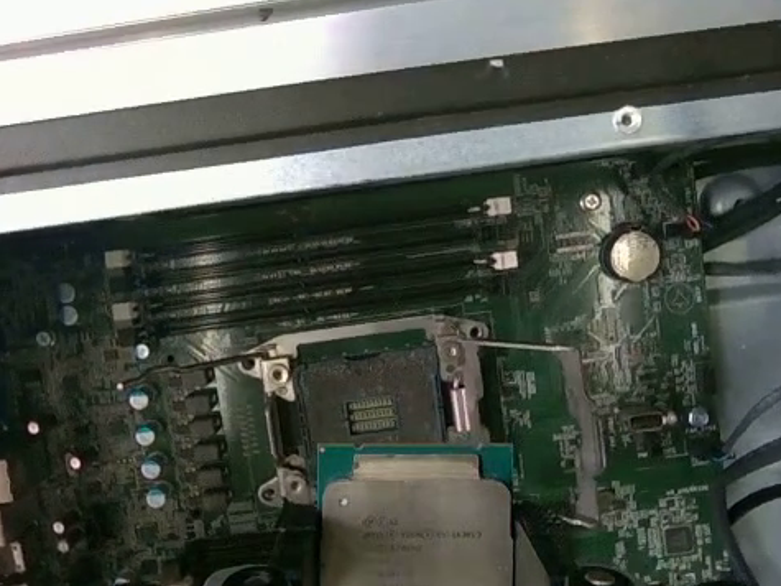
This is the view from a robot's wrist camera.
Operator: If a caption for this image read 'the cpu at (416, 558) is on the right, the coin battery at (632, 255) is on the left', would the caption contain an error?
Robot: yes
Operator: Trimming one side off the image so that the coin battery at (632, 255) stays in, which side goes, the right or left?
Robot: left
